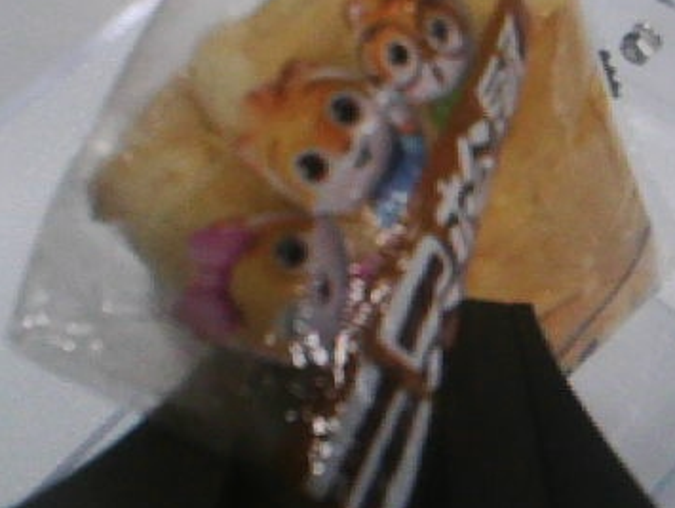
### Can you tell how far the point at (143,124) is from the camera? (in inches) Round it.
Estimated at 4 inches.

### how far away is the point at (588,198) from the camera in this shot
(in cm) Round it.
Somewhere near 15 centimetres.

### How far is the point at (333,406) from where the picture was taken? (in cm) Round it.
I'd say 8 centimetres.

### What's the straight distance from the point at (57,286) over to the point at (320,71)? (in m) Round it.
I'd say 0.04 metres.

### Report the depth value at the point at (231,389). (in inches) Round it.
Close to 3 inches.

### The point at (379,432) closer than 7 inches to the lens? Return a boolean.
true

